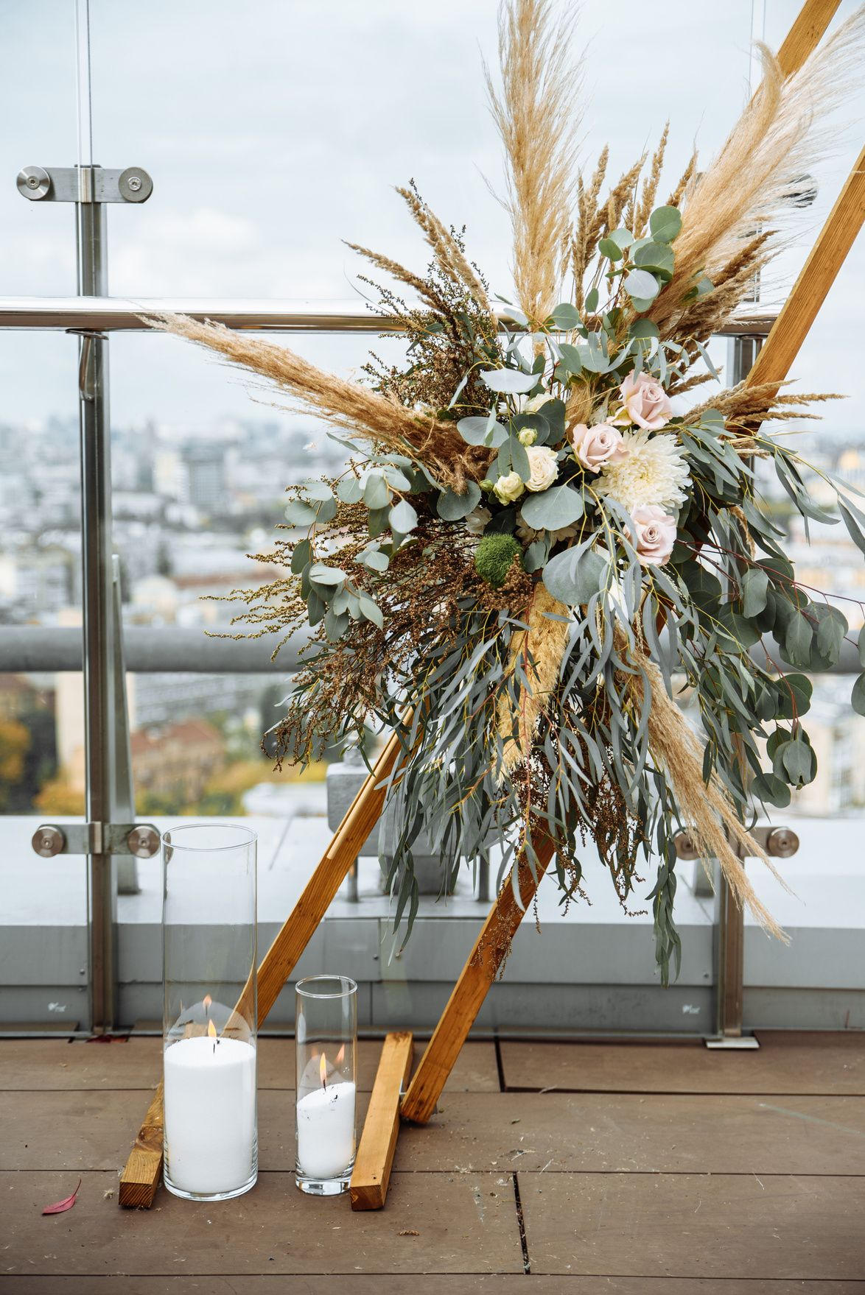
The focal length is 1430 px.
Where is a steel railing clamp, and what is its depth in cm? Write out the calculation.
Location: (96, 839)
Edges: (32, 839), (158, 839)
Size in pixels = 158 − 32 = 126 px
True size ≈ 16.8 cm
Distance = focal length × true size ÷ size in pixels = 1430 × 16.8 ÷ 126 = 190.7 cm
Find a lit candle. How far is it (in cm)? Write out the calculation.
Location: (209, 1112)
Edges: (209, 1192), (211, 1022)
Size in pixels = √((211 − 209)² + (1192 − 1022)²) = 170 px
True size ≈ 17.7 cm
Distance = focal length × true size ÷ size in pixels = 1430 × 17.7 ÷ 170 = 148.9 cm
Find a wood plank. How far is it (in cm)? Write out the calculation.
Location: (320, 886)
Edges: (248, 1013), (409, 715)
Size in pixels = √((409 − 248)² + (1013 − 715)²) = 339 px
True size ≈ 38.3 cm
Distance = focal length × true size ÷ size in pixels = 1430 × 38.3 ÷ 339 = 161.6 cm
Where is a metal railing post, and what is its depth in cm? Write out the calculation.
Location: (95, 607)
Edges: (88, 167), (107, 1028)
Size in pixels = √((107 − 88)² + (1028 − 167)²) = 861 px
True size ≈ 113.1 cm
Distance = focal length × true size ÷ size in pixels = 1430 × 113.1 ÷ 861 = 187.8 cm
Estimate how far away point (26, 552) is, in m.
1.97
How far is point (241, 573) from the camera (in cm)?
204.5
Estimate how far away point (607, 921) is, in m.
1.91
